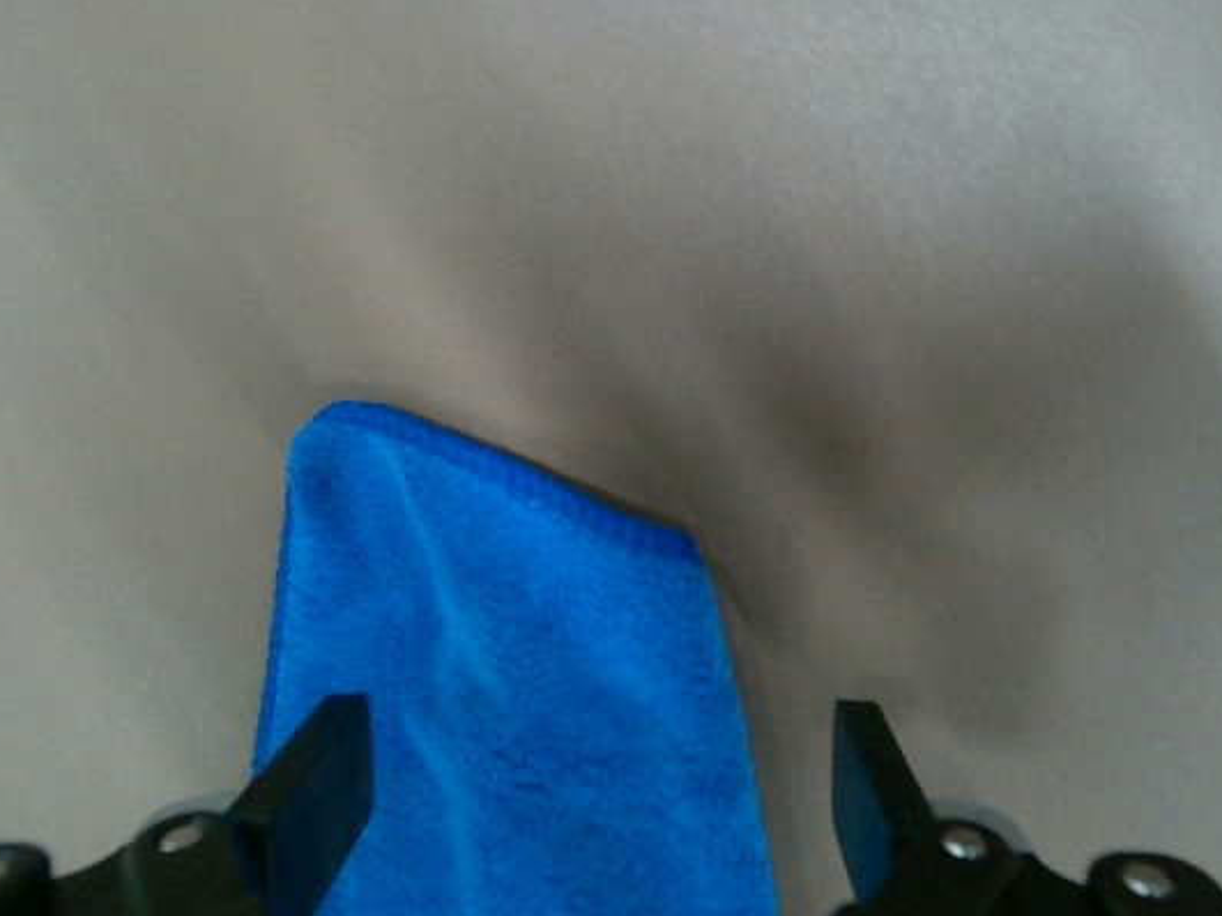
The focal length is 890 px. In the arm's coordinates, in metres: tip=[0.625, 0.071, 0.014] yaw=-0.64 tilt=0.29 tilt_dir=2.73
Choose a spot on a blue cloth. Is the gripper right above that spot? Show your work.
Blue cloth: pixel (528, 629)
Spot straight below the gripper: (619, 713)
Error right in the picture ~ -0.018 m
Error up in the picture ~ 0.015 m
Picture right, in the arm's axes = (cos(yaw), sin(yaw)) = (cos(-0.64), sin(-0.64)) = (0.802, -0.597)
Picture up, in the arm's axes = (-sin(yaw), cos(yaw)) = (0.597, 0.802)
Move = error right * picture right + error up * picture up = -0.018 * (0.802, -0.597) + 0.015 * (0.597, 0.802) = (-0.005, 0.023) m
New position = tip + move = (0.625, 0.071) + (-0.005, 0.023) = (0.620, 0.094) m
Length of the move = sqrt((-0.005)**2 + 0.023**2) = 0.024 m
Lined up (within 0.02 m)? 0.024 >= 0.02, so no
